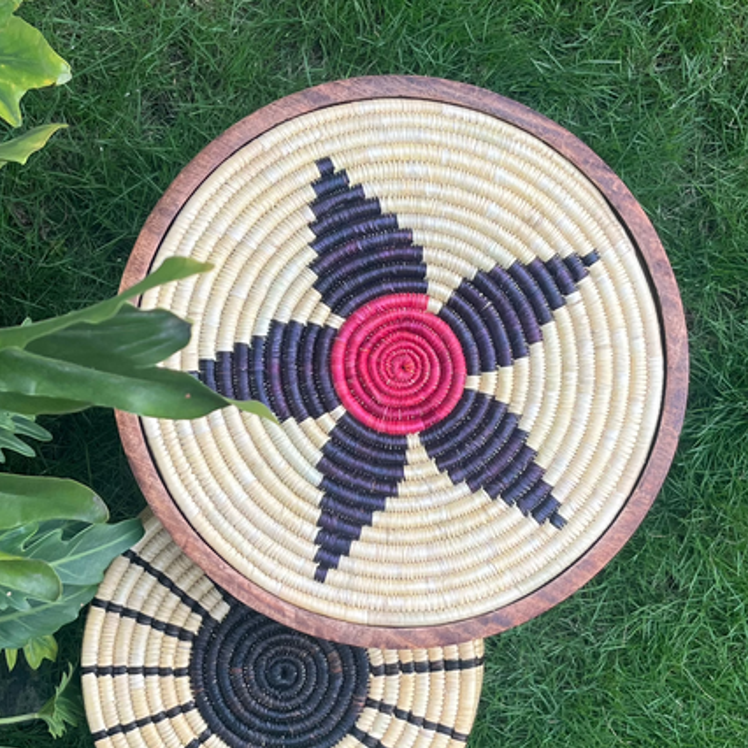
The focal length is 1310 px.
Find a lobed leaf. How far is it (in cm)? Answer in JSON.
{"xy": [35, 330], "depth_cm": 79.6}
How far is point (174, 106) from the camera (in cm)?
149.2
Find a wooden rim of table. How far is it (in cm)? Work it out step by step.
Location: (654, 276)
Edge pixels: (422, 81), (427, 645)
Apparent size = √((427 − 422)² + (645 − 81)²) = 564 px
Actual size ≈ 50.4 cm
Distance = focal length × actual size ÷ apparent size = 1310 × 50.4 ÷ 564 = 117.1 cm
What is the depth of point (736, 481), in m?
1.530
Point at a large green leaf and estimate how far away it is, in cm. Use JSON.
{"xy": [86, 387], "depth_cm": 81.8}
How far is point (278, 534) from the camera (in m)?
1.179
